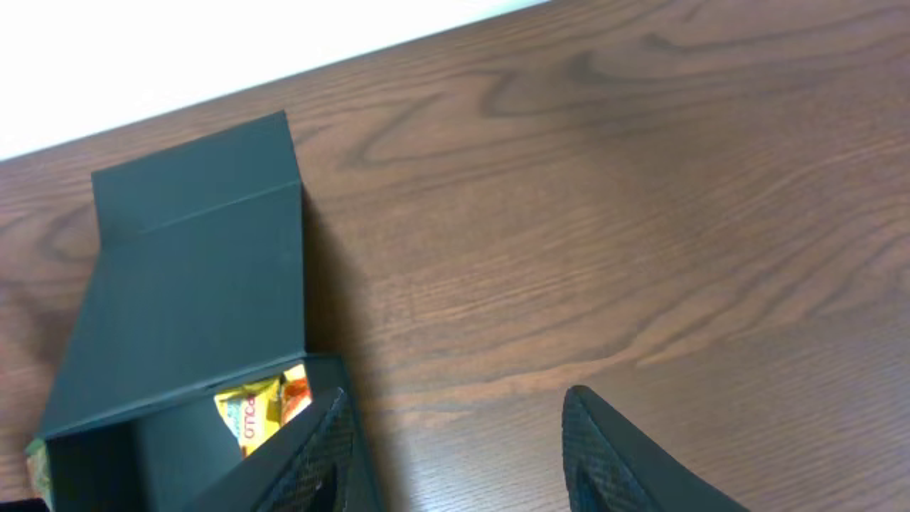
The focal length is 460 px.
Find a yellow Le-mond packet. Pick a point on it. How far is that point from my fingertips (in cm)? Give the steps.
Where the fingertips would meet: pixel (449, 423), depth ~ 9.5 cm
Yellow Le-mond packet: pixel (248, 404), depth ~ 36.4 cm
Ahead = object depth - fingertip depth = 36.4 - 9.5 = 26.9 cm
Right of the fingertips ~ -16.1 cm
Down from the fingertips ~ 8.5 cm
Total distance = sqrt(ahead**2 + right**2 + down**2) = sqrt(26.9**2 + (-16.1)**2 + 8.5**2) = 32.5 cm
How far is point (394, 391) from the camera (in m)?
0.39
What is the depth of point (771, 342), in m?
0.38
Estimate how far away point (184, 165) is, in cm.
44.4
